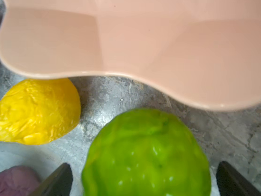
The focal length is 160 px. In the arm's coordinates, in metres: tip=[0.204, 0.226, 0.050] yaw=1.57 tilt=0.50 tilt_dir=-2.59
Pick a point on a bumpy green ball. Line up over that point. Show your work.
Bumpy green ball: pixel (145, 170)
Spot straight below the gripper: (141, 171)
Gap right in the picture ≈ 0.009 m
Gap up in the picture ≈ 0.015 m
Picture right, in the arm's axes = (cos(yaw), sin(yaw)) = (cos(1.57), sin(1.57)) = (0.001, 1.000)
Picture up, in the arm's axes = (-sin(yaw), cos(yaw)) = (-1.000, 0.001)
Move = gap right × picture right + gap up × picture up = 0.009 × (0.001, 1.000) + 0.015 × (-1.000, 0.001) = (-0.015, 0.009) m
Goal = tip + move = (0.204, 0.226) + (-0.015, 0.009) = (0.189, 0.235) m
Length of the move = √((-0.015)² + 0.009²) = 0.017 m
Lined up before the move (within 0.02 m)? 0.017 < 0.02, so yes
